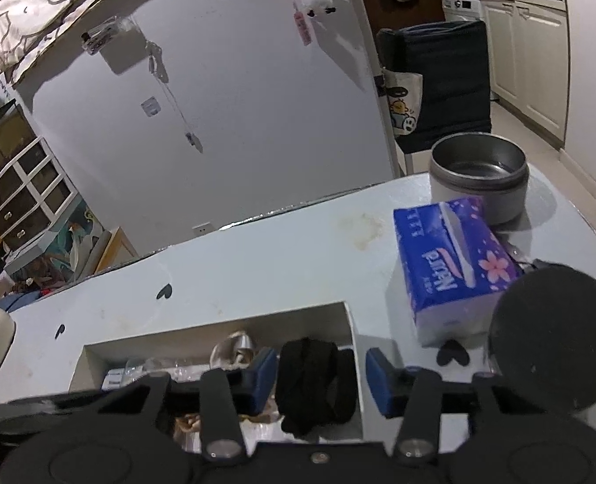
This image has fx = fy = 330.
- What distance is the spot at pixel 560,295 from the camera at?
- 15.5cm
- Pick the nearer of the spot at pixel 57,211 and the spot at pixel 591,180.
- the spot at pixel 57,211
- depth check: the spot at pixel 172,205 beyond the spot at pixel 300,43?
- yep
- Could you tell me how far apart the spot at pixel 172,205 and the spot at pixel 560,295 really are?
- 123.8cm
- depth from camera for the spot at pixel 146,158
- 106.2cm
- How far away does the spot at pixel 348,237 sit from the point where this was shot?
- 37.5cm
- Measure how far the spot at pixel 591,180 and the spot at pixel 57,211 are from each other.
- 237.3cm
